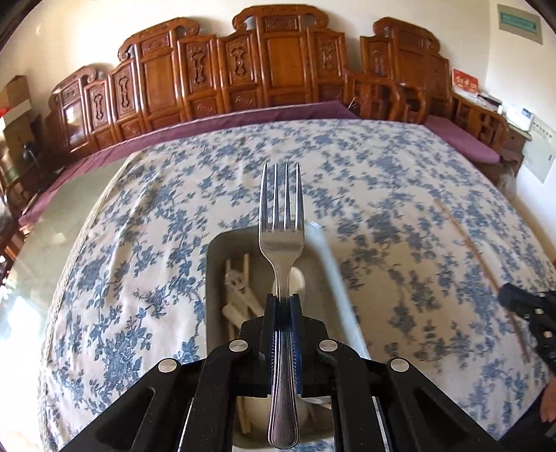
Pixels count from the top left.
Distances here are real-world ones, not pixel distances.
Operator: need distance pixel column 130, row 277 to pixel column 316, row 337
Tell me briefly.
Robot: Roughly 30 cm in a straight line.
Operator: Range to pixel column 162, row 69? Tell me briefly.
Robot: The depth is 96 cm.
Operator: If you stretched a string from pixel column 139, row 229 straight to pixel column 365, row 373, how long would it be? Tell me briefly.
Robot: Roughly 39 cm in a straight line.
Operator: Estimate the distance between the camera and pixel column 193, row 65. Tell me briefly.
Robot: That's 98 cm.
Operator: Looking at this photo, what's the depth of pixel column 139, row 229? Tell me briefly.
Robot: Somewhere near 34 cm.
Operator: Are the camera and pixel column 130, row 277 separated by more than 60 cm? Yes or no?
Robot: No
